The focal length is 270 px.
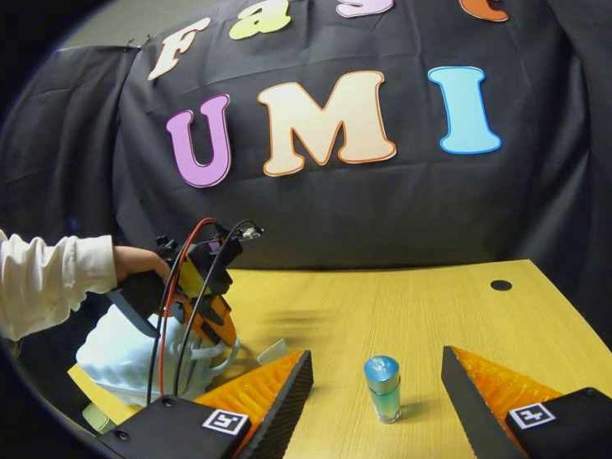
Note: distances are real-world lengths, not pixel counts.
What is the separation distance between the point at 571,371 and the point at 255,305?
0.70 meters

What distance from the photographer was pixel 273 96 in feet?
2.23

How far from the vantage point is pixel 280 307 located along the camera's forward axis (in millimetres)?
624

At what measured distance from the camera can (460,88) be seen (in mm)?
523

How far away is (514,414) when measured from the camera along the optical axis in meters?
0.05

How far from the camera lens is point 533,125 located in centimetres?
47.0

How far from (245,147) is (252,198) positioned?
0.568 feet

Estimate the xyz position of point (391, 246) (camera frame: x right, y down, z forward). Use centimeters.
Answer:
(23.4, 5.3, 69.5)

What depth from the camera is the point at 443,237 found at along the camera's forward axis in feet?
2.11

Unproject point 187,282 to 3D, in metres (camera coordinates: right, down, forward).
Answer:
(-0.170, 0.079, 0.336)

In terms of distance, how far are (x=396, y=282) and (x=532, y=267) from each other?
15.83 inches

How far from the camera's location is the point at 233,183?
778mm

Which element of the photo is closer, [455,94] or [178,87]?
[455,94]

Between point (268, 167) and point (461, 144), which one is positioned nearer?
point (461, 144)

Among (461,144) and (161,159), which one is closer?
(461,144)

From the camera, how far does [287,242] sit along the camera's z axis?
78.5 cm

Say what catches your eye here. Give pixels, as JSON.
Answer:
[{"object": "white sleeve", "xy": [40, 281]}]

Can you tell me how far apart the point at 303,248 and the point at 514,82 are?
0.84m
